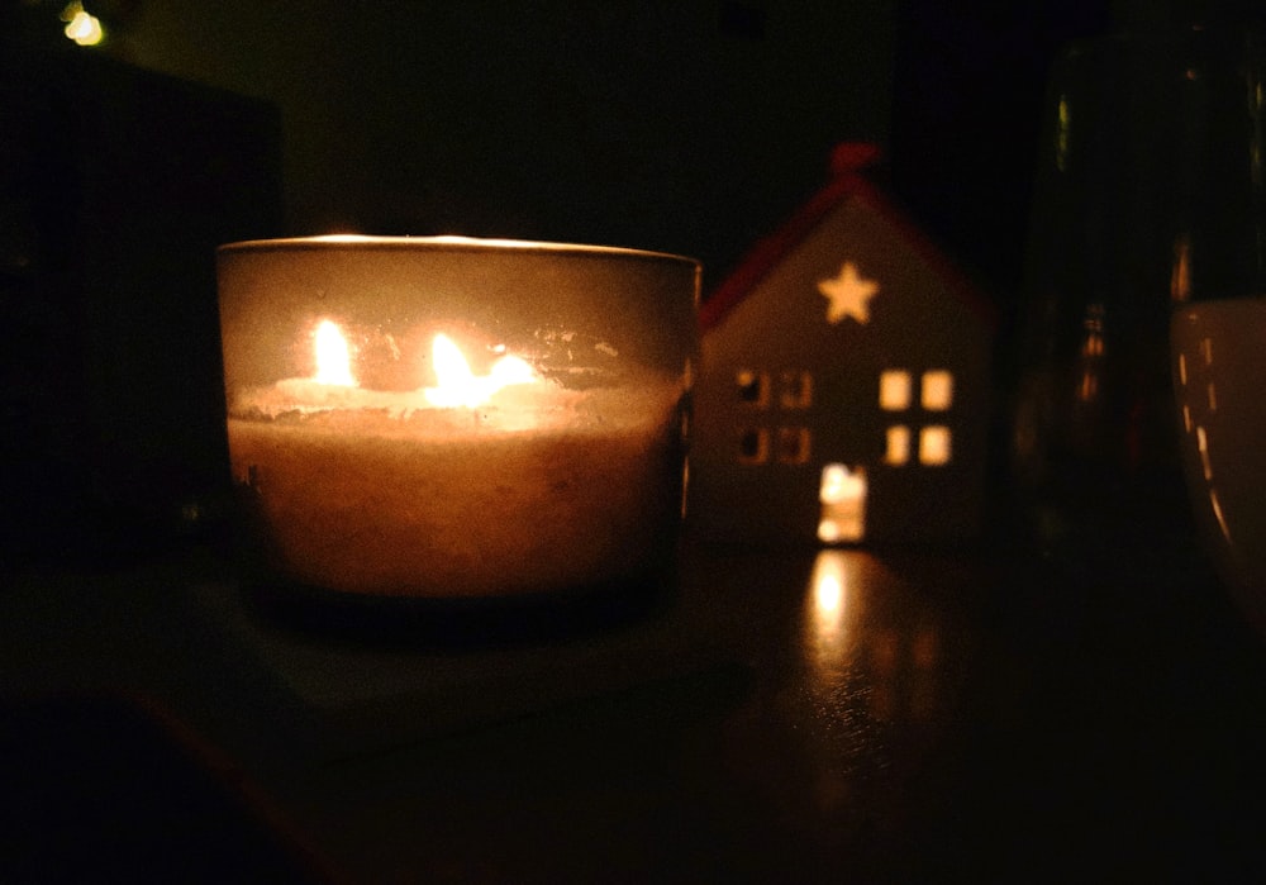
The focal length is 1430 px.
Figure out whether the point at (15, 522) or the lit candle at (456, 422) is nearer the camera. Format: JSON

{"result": "lit candle at (456, 422)"}

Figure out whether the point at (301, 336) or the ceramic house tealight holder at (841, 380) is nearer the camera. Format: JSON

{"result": "point at (301, 336)"}

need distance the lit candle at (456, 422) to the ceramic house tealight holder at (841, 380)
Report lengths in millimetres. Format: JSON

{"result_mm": 179}

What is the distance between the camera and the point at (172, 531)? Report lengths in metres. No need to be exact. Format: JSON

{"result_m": 0.44}

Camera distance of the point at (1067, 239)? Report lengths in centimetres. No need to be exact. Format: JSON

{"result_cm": 46}

